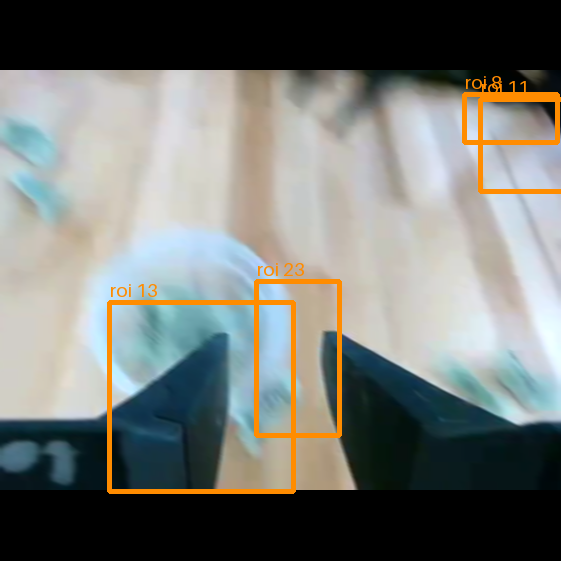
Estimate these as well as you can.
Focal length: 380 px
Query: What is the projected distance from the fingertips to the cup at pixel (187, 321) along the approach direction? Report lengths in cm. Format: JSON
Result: {"answer_cm": 11.6}
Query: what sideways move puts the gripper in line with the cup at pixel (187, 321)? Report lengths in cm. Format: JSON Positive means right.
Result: {"right_cm": -4.7}
